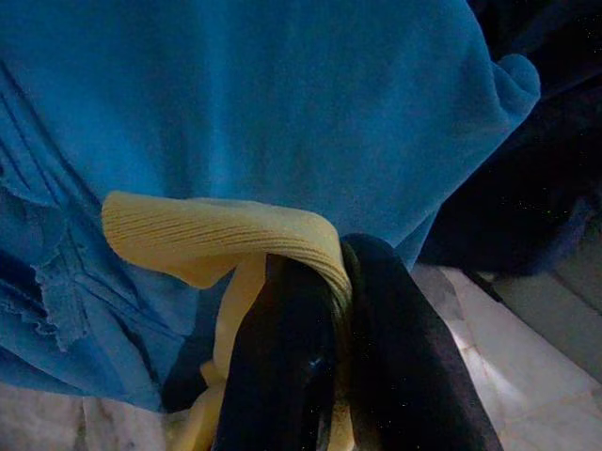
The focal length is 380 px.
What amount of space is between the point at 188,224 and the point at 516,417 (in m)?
0.948

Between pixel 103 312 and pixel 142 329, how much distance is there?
0.069 ft

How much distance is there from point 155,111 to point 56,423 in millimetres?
661

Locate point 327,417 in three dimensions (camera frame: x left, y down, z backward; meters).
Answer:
(-0.004, 0.033, -0.065)

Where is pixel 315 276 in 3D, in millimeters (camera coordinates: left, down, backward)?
(-2, 10, -69)

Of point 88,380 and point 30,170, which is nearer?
point 30,170

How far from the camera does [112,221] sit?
0.267 ft

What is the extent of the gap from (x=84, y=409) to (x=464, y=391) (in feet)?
2.328

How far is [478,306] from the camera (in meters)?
0.898

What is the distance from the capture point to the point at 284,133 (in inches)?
4.84

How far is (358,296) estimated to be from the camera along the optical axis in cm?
6.8

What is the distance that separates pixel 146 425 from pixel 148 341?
51.7 centimetres

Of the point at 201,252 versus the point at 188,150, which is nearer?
the point at 201,252

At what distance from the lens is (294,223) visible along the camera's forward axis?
0.071 metres

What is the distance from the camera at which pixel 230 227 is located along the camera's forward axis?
0.071 m

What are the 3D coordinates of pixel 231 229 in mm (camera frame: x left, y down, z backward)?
(13, 1, -71)

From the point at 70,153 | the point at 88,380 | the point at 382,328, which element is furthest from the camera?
the point at 88,380

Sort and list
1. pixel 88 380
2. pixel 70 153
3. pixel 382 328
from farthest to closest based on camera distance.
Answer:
pixel 88 380, pixel 70 153, pixel 382 328

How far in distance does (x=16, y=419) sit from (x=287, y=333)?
28.57 inches

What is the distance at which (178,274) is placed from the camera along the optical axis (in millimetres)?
94

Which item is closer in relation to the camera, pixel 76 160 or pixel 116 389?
pixel 76 160

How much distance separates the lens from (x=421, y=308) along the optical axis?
65mm

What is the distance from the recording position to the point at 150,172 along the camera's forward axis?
133 millimetres
